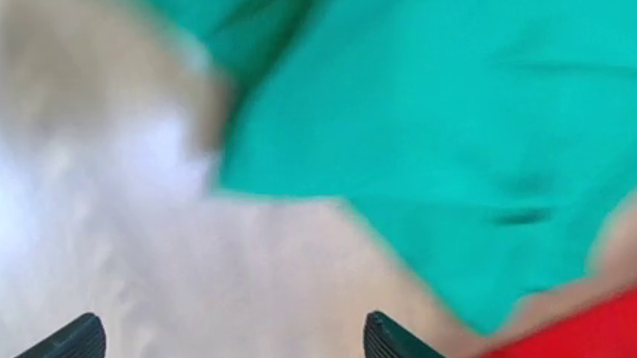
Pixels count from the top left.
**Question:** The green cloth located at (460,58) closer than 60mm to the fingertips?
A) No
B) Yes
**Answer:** A) No

